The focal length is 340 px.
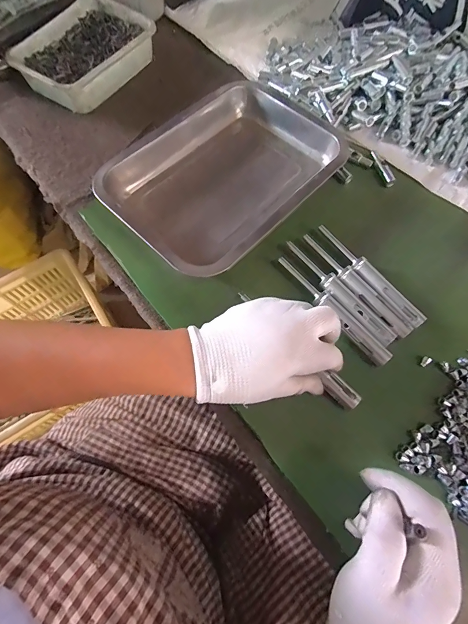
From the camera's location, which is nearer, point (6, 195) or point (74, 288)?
point (74, 288)

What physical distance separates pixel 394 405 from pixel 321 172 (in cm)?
25.2

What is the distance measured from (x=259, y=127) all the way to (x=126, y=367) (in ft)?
1.16

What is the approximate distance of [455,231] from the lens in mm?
384

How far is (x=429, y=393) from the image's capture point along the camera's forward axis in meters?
0.32

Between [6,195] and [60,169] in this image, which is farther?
[6,195]

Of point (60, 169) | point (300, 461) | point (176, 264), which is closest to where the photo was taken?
point (300, 461)

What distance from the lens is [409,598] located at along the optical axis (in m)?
0.20

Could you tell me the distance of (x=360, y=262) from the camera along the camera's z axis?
1.141 feet

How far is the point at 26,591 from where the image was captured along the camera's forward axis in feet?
0.50

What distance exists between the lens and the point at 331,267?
351 mm

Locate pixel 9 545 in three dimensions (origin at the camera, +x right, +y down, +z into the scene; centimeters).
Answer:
(-10.8, 11.3, 16.3)

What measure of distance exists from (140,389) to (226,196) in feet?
0.81

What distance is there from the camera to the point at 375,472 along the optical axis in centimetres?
23.6

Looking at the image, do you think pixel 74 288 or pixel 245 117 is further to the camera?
pixel 74 288

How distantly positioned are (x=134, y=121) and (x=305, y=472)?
0.46 metres

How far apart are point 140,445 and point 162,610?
22.4 centimetres

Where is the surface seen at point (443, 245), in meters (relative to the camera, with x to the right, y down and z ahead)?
(0.234, -0.074, 0.379)

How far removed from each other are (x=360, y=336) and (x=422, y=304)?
3.41 inches

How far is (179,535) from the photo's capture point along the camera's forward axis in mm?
339

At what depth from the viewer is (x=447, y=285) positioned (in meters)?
0.36

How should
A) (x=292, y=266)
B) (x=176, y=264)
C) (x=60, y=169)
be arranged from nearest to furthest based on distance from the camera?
(x=176, y=264) < (x=292, y=266) < (x=60, y=169)

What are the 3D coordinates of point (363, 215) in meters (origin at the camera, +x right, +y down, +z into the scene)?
(0.149, -0.112, 0.392)
